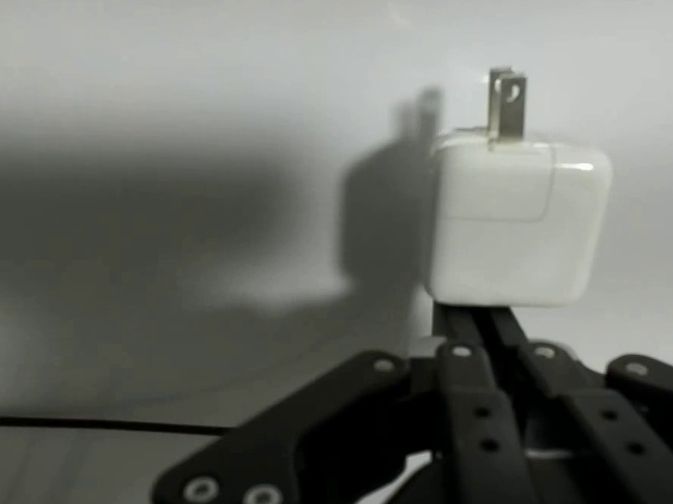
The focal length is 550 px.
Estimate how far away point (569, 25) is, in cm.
16.9
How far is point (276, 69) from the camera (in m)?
0.17
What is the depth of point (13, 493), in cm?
24.6
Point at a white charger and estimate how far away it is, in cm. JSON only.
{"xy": [521, 187], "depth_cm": 13.7}
